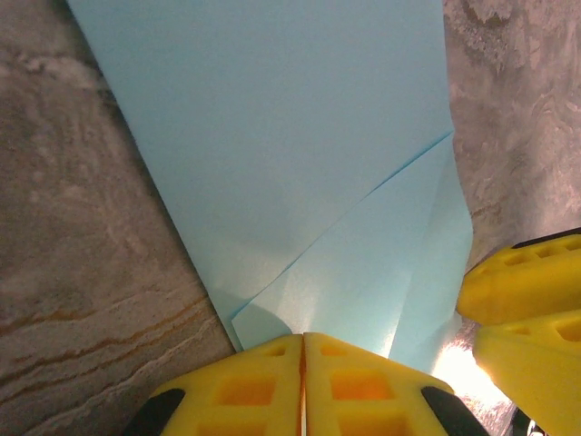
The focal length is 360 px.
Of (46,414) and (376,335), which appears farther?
(376,335)

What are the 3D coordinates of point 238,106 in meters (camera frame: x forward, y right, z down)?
(0.068, -0.011, -0.021)

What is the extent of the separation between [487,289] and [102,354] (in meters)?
0.145

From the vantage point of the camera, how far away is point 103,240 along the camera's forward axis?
5.8cm

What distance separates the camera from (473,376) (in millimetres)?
193

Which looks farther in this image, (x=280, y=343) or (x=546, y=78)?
(x=546, y=78)

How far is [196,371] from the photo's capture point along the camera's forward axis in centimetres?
7.0

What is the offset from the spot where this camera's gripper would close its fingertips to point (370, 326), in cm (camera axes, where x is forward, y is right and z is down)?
(2.1, 2.3, -0.1)

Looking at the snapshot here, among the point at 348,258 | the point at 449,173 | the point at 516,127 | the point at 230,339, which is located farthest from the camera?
the point at 516,127

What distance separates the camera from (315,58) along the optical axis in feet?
0.255

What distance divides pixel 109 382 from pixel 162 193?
35 millimetres

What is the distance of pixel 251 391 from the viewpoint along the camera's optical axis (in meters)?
0.071

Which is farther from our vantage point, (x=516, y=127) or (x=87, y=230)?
(x=516, y=127)

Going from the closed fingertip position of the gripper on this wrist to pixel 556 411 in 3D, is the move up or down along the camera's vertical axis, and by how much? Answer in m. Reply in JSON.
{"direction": "down", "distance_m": 0.020}

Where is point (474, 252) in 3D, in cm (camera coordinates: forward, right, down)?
(15.8, 8.0, 1.5)

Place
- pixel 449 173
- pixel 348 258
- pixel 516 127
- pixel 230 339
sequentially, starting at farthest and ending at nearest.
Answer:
1. pixel 516 127
2. pixel 449 173
3. pixel 348 258
4. pixel 230 339

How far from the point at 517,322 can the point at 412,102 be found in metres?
0.079

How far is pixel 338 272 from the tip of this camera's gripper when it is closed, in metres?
0.023

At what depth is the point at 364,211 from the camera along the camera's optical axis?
100 millimetres

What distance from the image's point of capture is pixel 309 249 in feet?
0.291

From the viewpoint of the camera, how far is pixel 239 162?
0.233ft

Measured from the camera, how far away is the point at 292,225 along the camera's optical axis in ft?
0.274

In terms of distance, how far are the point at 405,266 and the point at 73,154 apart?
0.100m

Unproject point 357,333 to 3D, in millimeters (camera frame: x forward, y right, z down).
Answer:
(110, 19, 35)

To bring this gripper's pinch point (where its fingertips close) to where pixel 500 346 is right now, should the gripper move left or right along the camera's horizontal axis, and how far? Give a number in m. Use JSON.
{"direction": "right", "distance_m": 0.064}

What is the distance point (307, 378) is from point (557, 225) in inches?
9.92
